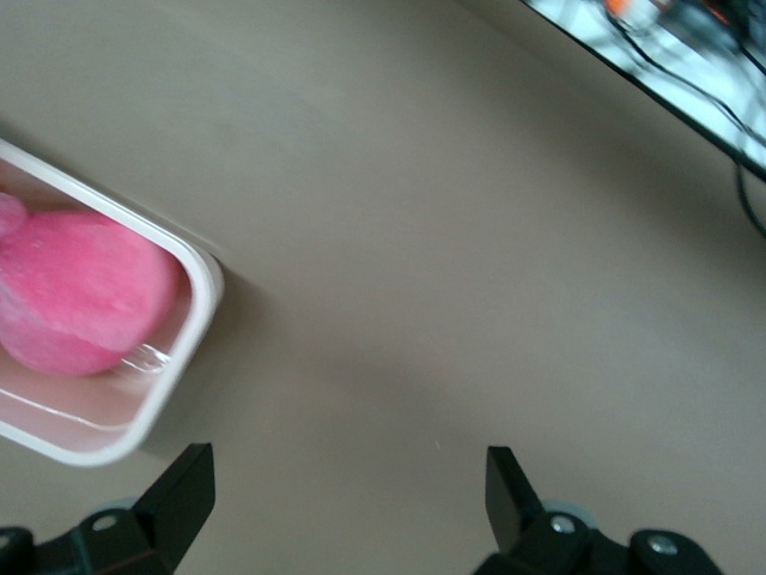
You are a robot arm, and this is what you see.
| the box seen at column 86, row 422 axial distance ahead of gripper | 0.307 meters |
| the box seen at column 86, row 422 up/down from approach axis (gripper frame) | down by 0.115 meters |
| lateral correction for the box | left |
